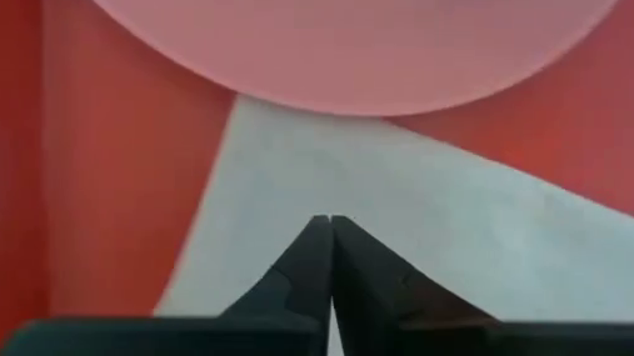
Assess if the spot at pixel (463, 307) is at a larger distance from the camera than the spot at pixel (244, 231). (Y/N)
N
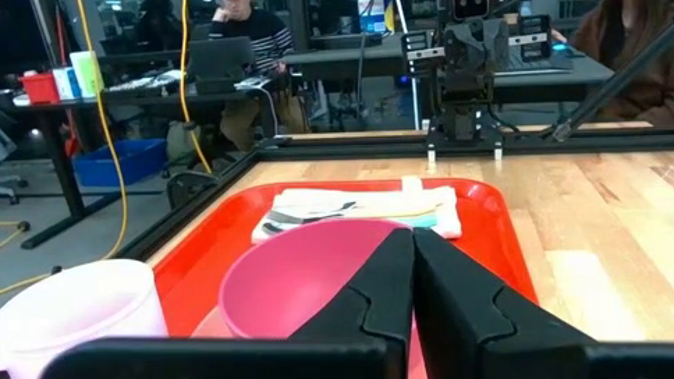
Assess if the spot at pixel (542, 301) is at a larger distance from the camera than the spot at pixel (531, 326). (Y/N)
Y
